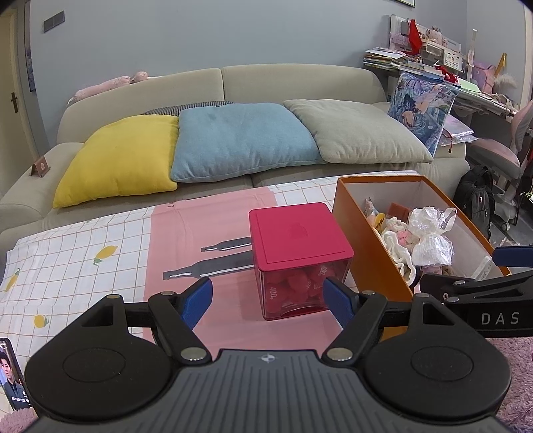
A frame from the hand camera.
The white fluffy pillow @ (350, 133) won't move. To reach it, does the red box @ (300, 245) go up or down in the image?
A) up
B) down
A) up
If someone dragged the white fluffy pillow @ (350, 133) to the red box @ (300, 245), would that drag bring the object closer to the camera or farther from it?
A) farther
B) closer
B) closer
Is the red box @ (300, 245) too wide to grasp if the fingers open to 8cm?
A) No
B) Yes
B) Yes
